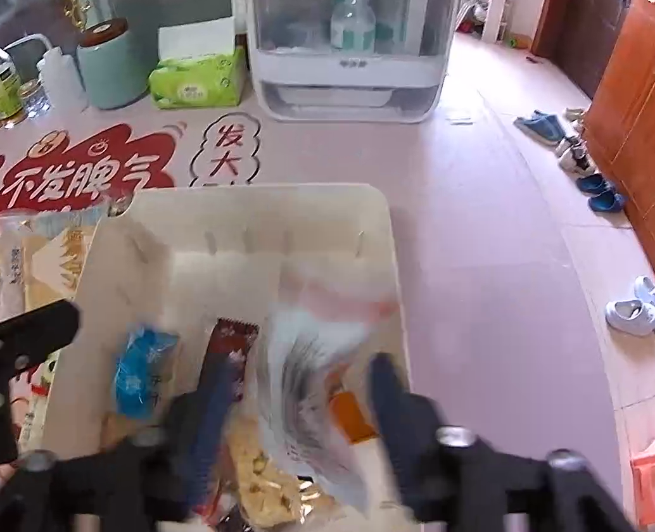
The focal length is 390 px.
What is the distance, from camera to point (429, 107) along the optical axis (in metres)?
0.487

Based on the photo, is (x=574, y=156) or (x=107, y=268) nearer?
(x=107, y=268)

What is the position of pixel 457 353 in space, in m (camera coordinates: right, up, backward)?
(0.117, -0.078, -0.329)

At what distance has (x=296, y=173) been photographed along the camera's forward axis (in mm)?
445

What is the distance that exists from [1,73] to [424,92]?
2.350ft

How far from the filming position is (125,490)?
58mm

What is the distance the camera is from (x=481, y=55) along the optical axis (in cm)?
224.8

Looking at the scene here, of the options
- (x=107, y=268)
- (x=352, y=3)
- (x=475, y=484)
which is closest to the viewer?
(x=475, y=484)

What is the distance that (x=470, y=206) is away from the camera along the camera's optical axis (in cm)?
42.8

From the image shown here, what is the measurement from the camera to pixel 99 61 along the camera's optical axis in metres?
0.454

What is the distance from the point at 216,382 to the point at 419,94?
0.471 m

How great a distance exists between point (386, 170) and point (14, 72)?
2.255ft

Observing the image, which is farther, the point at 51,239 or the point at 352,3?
the point at 352,3

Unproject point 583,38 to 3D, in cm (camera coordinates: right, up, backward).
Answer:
(187.3, 160.1, -196.1)

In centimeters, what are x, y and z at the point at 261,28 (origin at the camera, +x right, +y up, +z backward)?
(-7.2, 27.3, -38.1)

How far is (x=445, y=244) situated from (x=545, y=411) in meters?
0.199

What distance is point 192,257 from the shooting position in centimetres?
36.7

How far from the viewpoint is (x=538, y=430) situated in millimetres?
287

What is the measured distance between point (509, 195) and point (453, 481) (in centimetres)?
44.5

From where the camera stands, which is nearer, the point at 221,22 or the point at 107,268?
the point at 107,268

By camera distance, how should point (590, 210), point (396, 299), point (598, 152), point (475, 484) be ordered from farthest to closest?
point (598, 152)
point (590, 210)
point (396, 299)
point (475, 484)

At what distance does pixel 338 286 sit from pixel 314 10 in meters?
0.315

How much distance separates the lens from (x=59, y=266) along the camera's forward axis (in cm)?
29.9
